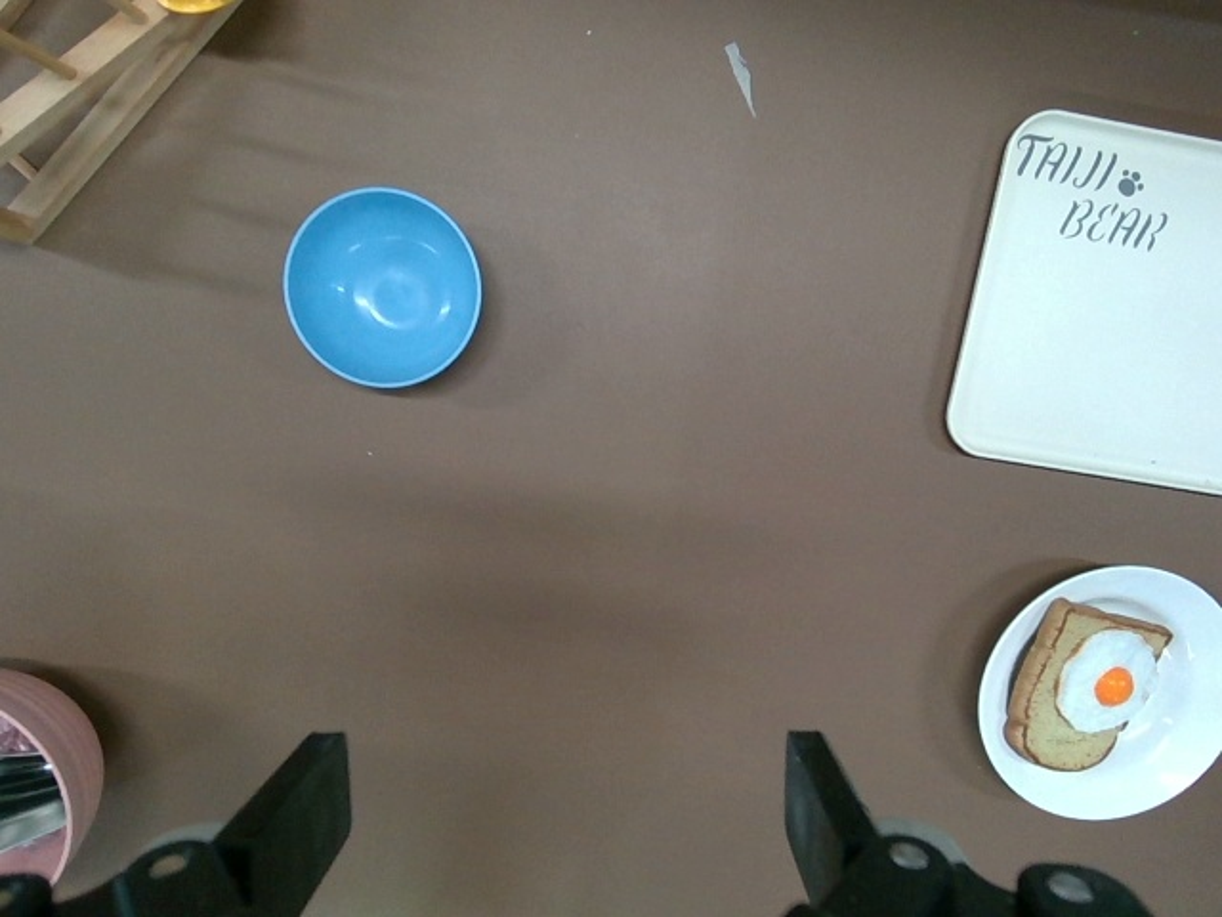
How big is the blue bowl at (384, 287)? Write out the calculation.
True span ~ 13.6 cm
Edges: (381, 188), (381, 386)
Span in pixels = 386 - 188 = 198 px
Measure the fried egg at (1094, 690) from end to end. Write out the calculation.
True span ~ 8.7 cm
Edges: (1066, 719), (1145, 641)
Span in pixels = sqrt((1145 - 1066)**2 + (719 - 641)**2) = 111 px
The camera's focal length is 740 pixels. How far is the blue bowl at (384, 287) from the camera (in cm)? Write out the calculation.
Depth = focal length * true span / span in pixels = 740 * 13.6 / 198 = 50.8 cm
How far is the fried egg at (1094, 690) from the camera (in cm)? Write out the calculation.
Depth = focal length * true span / span in pixels = 740 * 8.7 / 111 = 58.0 cm
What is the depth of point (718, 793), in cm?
62.7
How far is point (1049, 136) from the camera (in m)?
0.551
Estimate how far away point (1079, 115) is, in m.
0.548
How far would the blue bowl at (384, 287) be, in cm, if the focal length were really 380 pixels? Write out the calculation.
Depth = focal length * true span / span in pixels = 380 * 13.6 / 198 = 26.1 cm
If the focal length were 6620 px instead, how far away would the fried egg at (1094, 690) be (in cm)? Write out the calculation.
Depth = focal length * true span / span in pixels = 6620 * 8.7 / 111 = 518.9 cm
